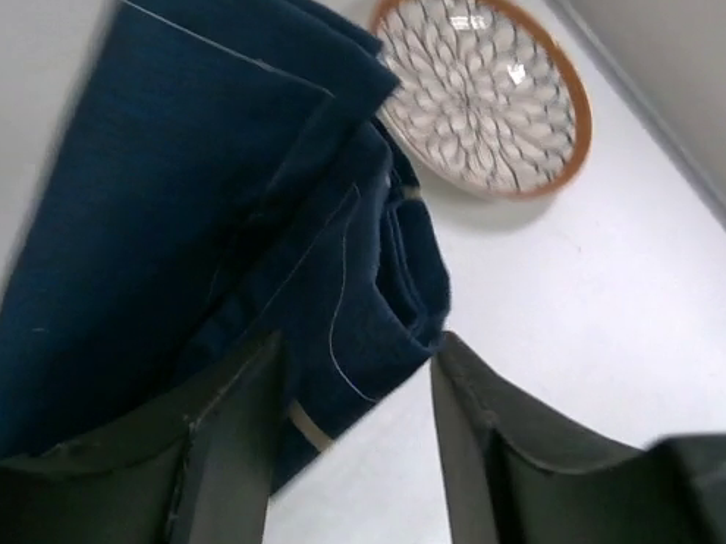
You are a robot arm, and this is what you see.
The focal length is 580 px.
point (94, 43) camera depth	37.6cm.
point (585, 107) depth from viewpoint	47.9cm.
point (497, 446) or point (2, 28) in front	Point (497, 446).
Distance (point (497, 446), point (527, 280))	38.2cm.
